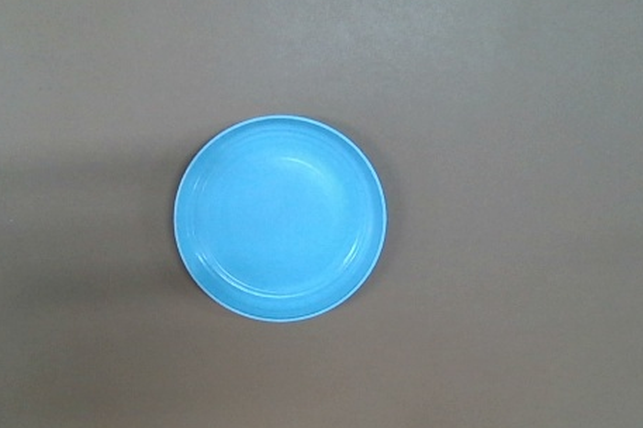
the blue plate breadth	195 millimetres.
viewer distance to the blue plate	514 millimetres.
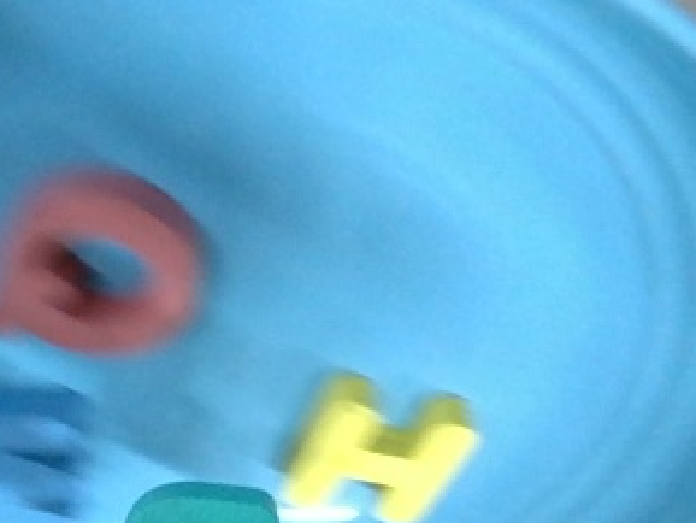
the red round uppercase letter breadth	30 millimetres.
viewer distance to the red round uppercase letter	148 millimetres.
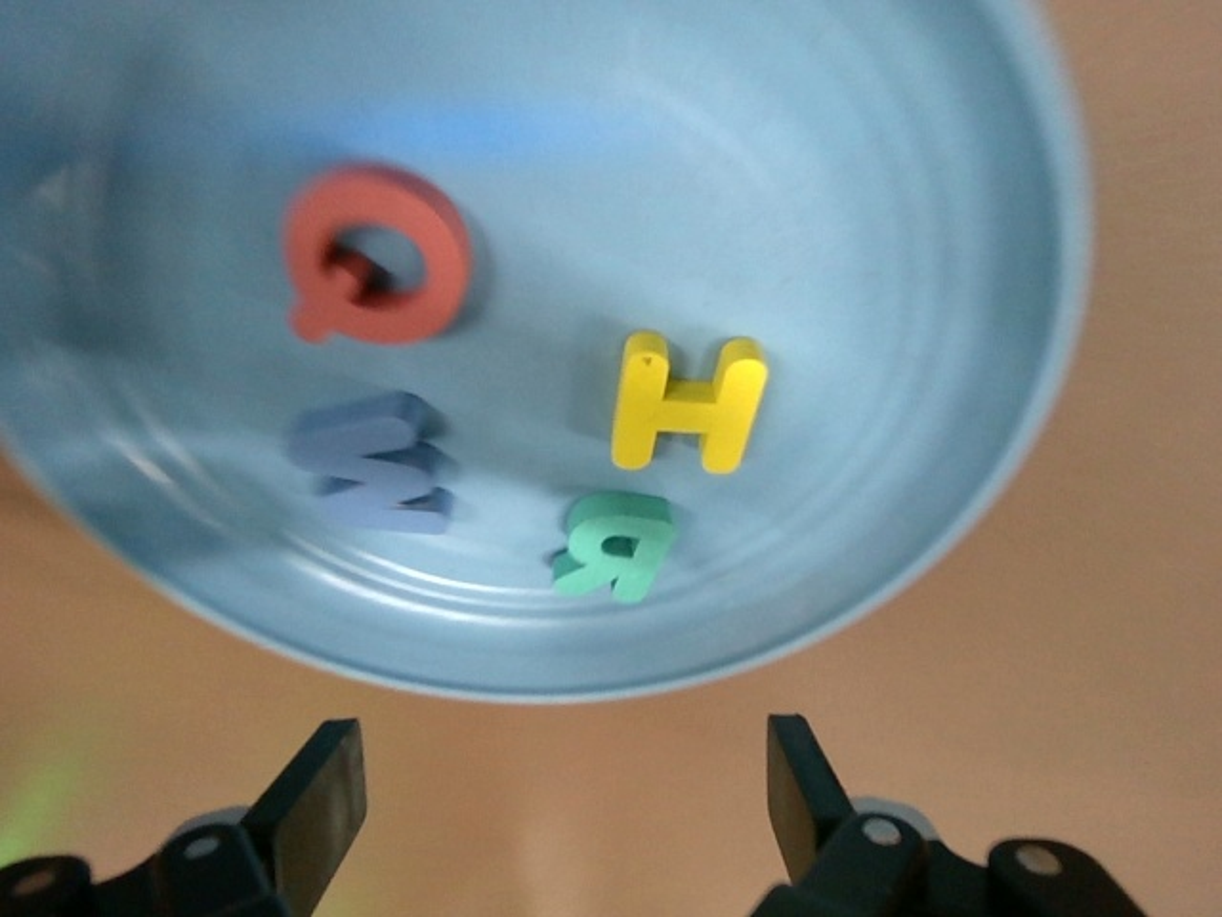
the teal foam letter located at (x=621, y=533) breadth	25 millimetres.
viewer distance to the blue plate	124 millimetres.
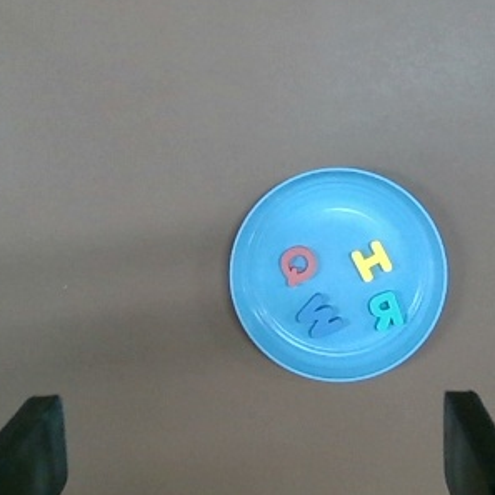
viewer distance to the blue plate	600 millimetres.
